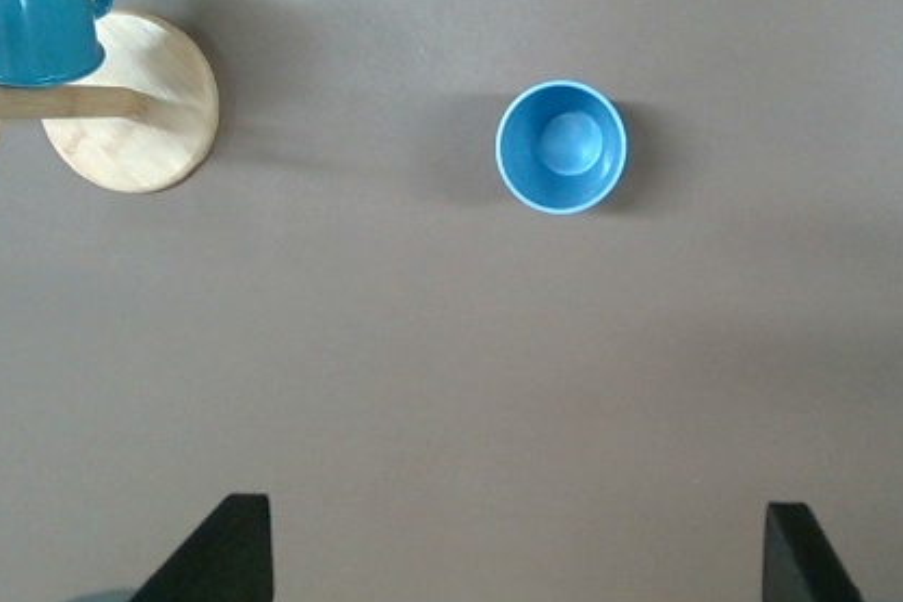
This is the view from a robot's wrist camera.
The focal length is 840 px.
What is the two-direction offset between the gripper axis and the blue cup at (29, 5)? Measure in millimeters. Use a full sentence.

Aligning the claw with the blue cup at (29, 5) in the end effector's frame takes 285mm to the left and 160mm up.

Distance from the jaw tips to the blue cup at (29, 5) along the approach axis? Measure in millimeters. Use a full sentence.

The approach depth from the fingertips to the blue cup at (29, 5) is about 303mm.

